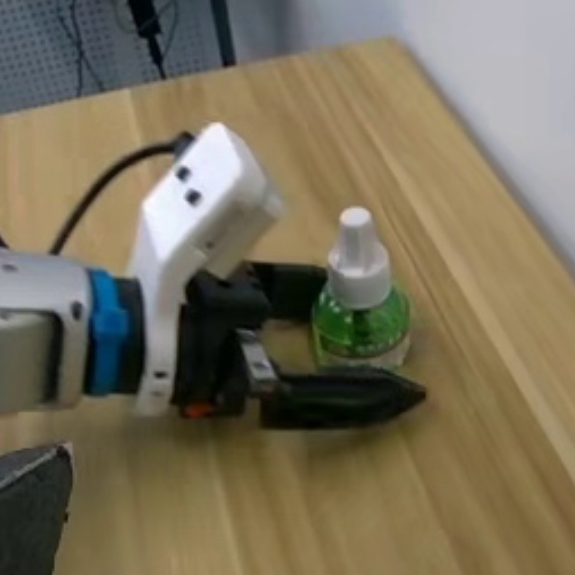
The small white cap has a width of 26 mm.
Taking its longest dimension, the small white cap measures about 44 mm.
